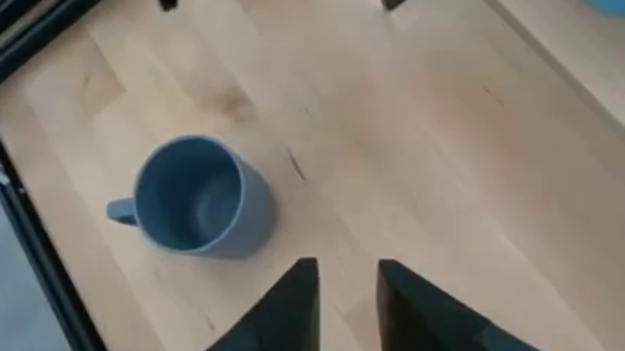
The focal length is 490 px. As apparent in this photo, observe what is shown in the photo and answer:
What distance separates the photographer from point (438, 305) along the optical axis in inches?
3.12

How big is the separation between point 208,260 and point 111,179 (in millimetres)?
134

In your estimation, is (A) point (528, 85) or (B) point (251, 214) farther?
(A) point (528, 85)

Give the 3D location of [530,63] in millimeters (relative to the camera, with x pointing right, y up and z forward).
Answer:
(179, 92, 398)

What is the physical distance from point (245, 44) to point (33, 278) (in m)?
0.34

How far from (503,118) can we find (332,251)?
0.577 feet

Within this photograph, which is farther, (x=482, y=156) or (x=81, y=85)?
(x=81, y=85)

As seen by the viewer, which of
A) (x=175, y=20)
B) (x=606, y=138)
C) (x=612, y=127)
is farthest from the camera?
(x=175, y=20)

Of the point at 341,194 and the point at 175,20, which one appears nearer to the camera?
the point at 341,194

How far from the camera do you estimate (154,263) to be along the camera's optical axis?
0.43m

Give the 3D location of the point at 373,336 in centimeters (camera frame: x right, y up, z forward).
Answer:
(4.7, -12.6, 37.1)

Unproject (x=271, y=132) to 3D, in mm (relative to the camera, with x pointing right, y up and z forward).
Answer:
(-37, 38, 438)

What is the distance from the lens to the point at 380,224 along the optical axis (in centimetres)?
39.3

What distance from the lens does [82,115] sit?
1.627ft

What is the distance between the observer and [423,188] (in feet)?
1.29

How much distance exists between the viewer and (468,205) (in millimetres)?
380

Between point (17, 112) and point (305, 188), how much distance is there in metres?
0.34

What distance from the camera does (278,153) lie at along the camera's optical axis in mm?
431

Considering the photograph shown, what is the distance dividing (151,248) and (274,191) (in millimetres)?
126

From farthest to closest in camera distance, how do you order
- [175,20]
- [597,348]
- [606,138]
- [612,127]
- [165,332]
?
[175,20], [165,332], [606,138], [597,348], [612,127]

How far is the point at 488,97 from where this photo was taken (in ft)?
1.31

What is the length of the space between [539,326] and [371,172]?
0.17 meters

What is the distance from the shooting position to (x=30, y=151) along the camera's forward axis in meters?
0.50
